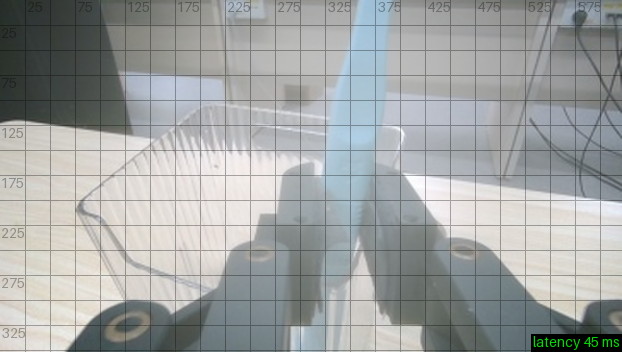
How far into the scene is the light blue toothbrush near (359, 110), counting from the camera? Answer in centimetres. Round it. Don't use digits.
eight centimetres
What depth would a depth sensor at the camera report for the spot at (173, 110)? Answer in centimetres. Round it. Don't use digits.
two hundred eighteen centimetres
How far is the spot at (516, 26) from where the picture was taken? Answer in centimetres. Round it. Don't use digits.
one hundred twenty centimetres
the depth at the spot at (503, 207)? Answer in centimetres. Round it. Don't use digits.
thirty-one centimetres
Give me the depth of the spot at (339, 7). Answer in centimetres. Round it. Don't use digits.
one hundred thirty-one centimetres
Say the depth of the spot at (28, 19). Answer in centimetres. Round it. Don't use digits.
one hundred nine centimetres
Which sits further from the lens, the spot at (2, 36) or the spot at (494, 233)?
the spot at (2, 36)
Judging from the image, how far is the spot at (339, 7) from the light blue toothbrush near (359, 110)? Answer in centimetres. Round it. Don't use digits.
one hundred thirty-six centimetres
